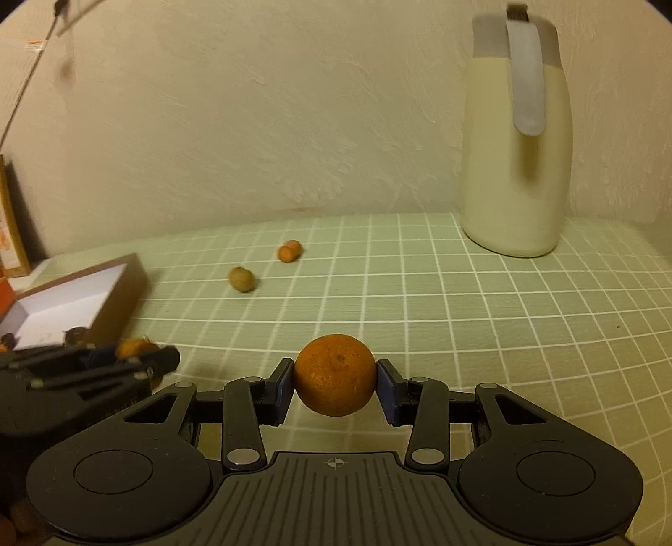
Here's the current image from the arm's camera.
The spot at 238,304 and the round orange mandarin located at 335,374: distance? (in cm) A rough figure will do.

21 centimeters

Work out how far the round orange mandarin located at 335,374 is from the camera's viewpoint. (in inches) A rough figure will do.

5 inches

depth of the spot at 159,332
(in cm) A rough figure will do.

29 centimeters

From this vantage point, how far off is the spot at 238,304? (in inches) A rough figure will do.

12 inches

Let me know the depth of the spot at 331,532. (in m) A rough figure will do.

0.04 meters

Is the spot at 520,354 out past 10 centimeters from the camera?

Yes

